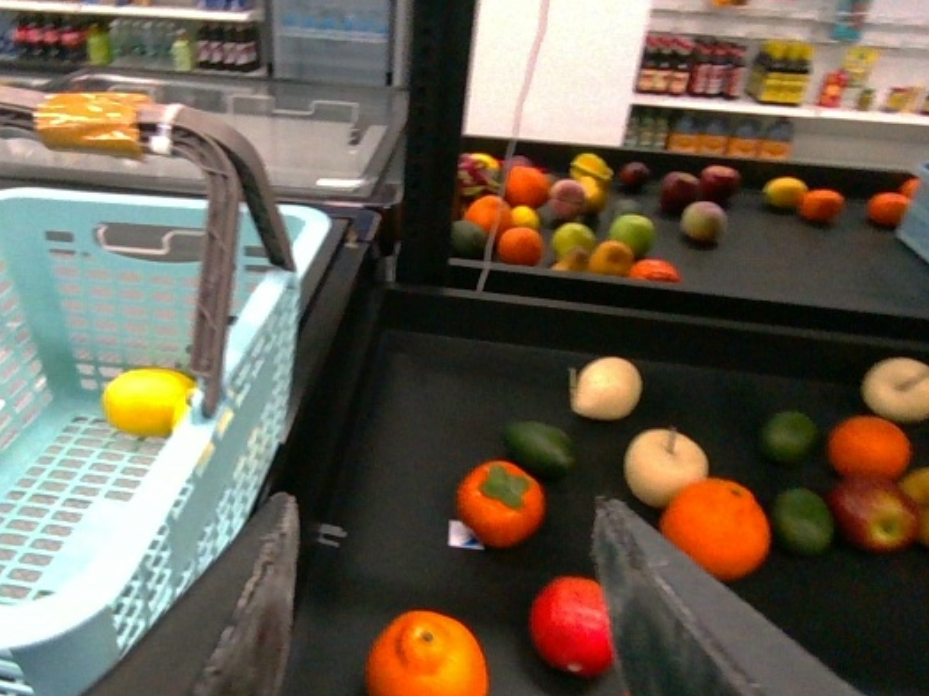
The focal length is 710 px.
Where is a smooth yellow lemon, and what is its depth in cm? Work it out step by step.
Location: (151, 400)
Opposite edges: (150, 368), (150, 437)
Span in the image = 437 - 368 = 69 px
True span ≈ 5.6 cm
Distance from the camera = focal length × true span / span in the image = 710 × 5.6 / 69 = 57.6 cm
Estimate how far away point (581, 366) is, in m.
0.98
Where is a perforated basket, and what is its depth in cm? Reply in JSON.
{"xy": [34, 472], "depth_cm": 56.3}
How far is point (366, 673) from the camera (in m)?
0.54
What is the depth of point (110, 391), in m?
0.57
